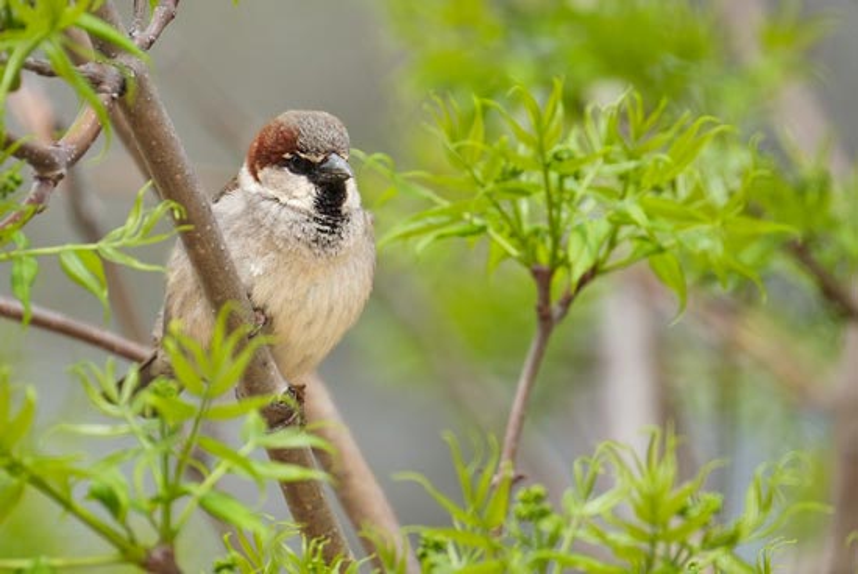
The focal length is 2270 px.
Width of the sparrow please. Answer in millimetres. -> 62 mm
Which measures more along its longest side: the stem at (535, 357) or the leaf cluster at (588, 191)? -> the leaf cluster
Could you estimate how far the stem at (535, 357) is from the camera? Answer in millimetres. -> 706 mm
